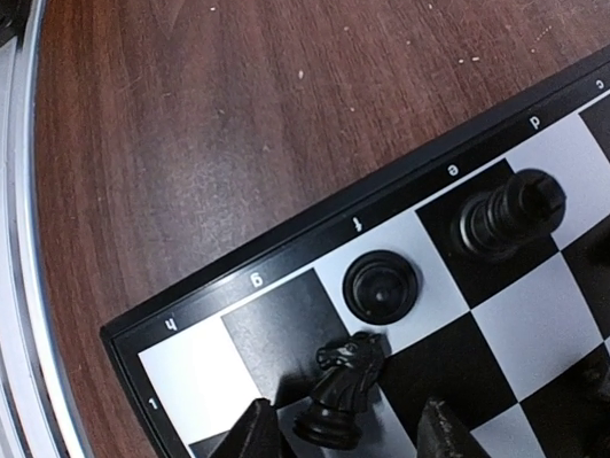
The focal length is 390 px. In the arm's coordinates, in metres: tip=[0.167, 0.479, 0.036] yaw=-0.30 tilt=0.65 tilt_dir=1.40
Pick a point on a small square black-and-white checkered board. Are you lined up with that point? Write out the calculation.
Small square black-and-white checkered board: pixel (493, 336)
Spot straight below the gripper: (346, 416)
Gap right in the image ≈ 0.040 m
Gap up in the image ≈ 0.019 m
Image right, in the arm's axes = (cos(yaw), sin(yaw)) = (cos(-0.30), sin(-0.30)) = (0.955, -0.296)
Image up, in the arm's axes = (-sin(yaw), cos(yaw)) = (0.296, 0.955)
Move = gap right * image right + gap up * image up = 0.040 * (0.955, -0.296) + 0.019 * (0.296, 0.955) = (0.044, 0.006) m
Target = tip + move = (0.167, 0.479) + (0.044, 0.006) = (0.211, 0.485) m
Distance to move = sqrt(0.044^2 + 0.006^2) = 0.044 m
Lined up (within 0.02 m)? 0.044 >= 0.02, so no
